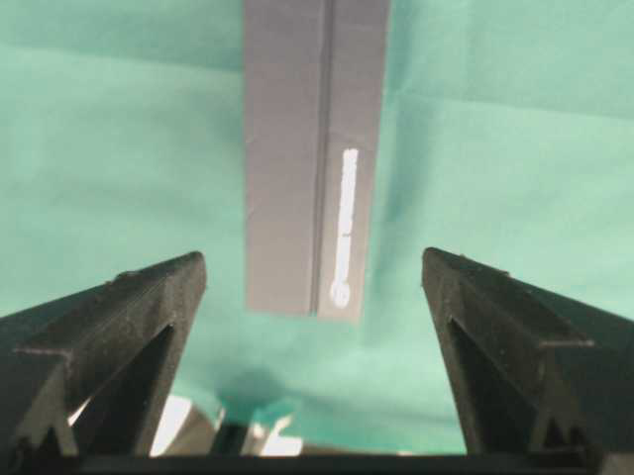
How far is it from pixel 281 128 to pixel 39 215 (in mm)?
211

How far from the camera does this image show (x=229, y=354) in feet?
1.321

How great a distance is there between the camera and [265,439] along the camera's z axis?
0.400 metres

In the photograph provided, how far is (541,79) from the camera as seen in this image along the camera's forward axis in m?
0.315

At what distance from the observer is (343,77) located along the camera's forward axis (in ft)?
0.736

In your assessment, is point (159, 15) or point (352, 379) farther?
point (352, 379)

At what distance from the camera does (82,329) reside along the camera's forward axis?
103mm

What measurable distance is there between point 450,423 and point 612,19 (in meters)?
0.246

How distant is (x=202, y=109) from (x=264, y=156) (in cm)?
9.9

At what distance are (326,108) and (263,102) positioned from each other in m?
0.023

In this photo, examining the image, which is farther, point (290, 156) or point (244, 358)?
point (244, 358)

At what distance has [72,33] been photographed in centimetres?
33.1

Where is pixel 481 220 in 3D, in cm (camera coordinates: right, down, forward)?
(9.2, -1.5, 35.1)

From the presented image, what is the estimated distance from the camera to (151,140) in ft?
1.130

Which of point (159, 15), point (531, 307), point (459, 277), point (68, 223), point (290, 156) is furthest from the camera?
point (68, 223)

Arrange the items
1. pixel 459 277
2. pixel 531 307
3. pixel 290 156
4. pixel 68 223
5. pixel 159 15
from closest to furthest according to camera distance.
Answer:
pixel 531 307, pixel 459 277, pixel 290 156, pixel 159 15, pixel 68 223

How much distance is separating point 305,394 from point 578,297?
17.4 cm

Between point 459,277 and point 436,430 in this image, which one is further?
point 436,430

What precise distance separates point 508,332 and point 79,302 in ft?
0.246

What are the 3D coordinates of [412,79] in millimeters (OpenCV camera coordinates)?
(50, -84, 322)

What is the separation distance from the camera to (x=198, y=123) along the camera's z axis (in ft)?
1.087

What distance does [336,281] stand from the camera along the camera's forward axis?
261 mm

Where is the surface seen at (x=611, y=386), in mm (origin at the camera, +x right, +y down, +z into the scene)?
(38, 18, 81)
